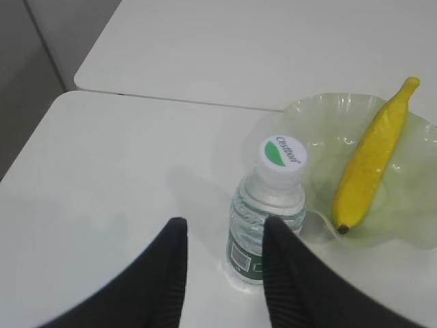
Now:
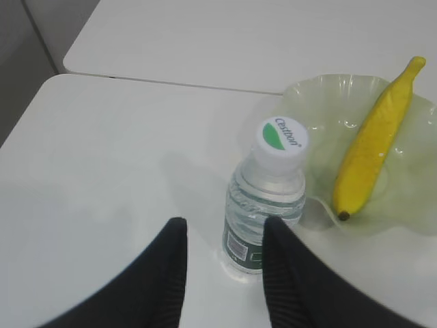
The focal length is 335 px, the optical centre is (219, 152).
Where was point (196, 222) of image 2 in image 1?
[200, 234]
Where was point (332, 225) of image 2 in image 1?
[332, 238]
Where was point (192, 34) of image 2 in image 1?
[197, 53]
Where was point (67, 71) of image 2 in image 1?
[77, 88]
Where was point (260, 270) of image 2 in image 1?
[262, 281]
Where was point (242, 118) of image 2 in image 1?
[244, 134]
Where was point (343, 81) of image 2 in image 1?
[342, 99]
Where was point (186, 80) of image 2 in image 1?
[191, 98]
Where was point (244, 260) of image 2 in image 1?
[247, 270]
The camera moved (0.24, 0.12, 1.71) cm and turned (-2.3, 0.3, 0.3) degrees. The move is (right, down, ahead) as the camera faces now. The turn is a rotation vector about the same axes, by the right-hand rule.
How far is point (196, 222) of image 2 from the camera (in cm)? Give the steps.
Match in image 1: (200, 234)
Lens distortion: small
Corrected for the turn = (200, 234) rotated by (2.3, -0.3, -0.3) degrees = (199, 220)
Shift in x = 199 - 196 = 3 px, too small to triangulate
Depth ~ 35.6 cm
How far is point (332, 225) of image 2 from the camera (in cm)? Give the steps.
Match in image 1: (332, 238)
Lens distortion: small
Corrected for the turn = (332, 238) rotated by (2.3, -0.3, -0.3) degrees = (329, 223)
Shift in x = 329 - 332 = -3 px, too small to triangulate
Depth ~ 35.8 cm
